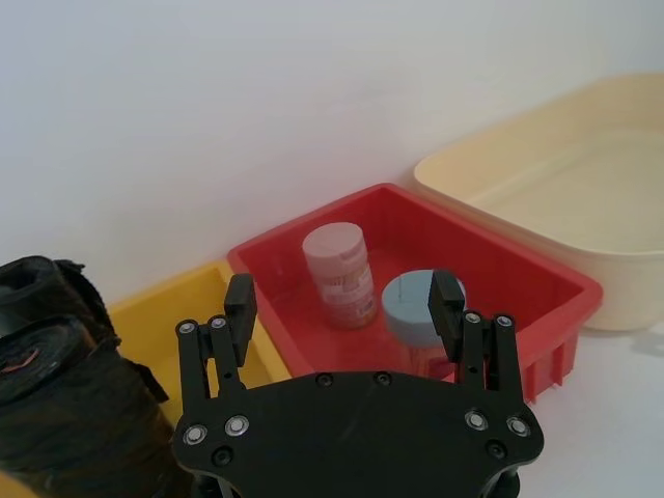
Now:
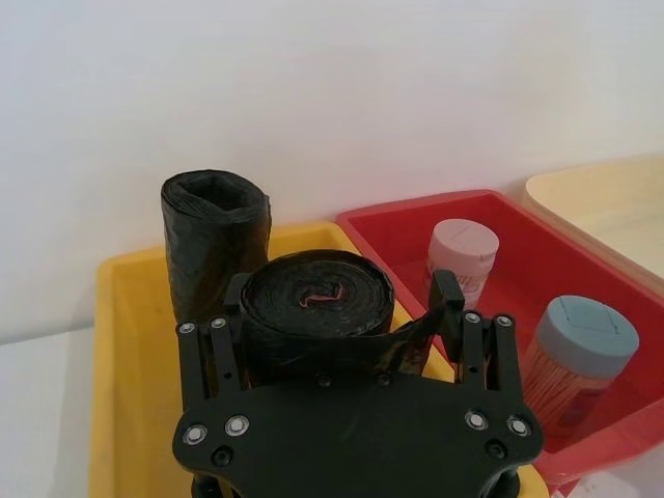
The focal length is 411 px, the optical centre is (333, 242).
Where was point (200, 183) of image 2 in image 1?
[10, 272]
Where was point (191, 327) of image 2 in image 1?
on the gripper
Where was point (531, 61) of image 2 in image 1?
[375, 57]
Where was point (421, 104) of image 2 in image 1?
[273, 131]
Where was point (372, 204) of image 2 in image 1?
[262, 232]
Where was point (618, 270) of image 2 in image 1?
[486, 228]
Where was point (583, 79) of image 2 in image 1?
[443, 54]
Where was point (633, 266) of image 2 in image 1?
[496, 221]
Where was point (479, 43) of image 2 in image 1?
[310, 60]
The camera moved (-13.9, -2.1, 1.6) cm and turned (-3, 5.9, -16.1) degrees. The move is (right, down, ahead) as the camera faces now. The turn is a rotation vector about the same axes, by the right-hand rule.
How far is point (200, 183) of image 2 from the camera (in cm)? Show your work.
Same point in image 1: (10, 272)
Lens distortion: small
Corrected for the turn = (10, 272) rotated by (3, -5.9, 16.1) degrees = (-58, 147)
Disparity in x = -58 - 200 = -258 px
Pixels from centre = -58 - 333 = -391 px
Depth = (focal length × move right - pixels from centre × move ahead) / disparity = (411 × (-13.9) - (-391) × 1.6) / (-258) = (-5712.9 - (-625.6)) / (-258) = -5087.3 / (-258) = 19.7 cm
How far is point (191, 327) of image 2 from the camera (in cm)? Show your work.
Same point in image 1: it moves with the camera, so can't triangulate
Depth ≈ 14.6 cm
